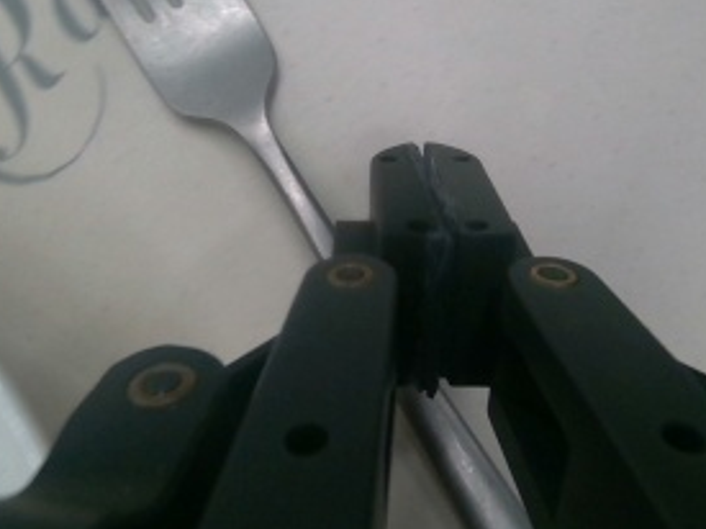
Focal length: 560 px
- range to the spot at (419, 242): 0.08 m
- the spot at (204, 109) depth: 0.11 m
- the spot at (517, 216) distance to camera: 0.11 m
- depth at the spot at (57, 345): 0.10 m
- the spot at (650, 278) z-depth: 0.11 m
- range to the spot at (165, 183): 0.11 m
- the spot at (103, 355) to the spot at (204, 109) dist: 0.05 m
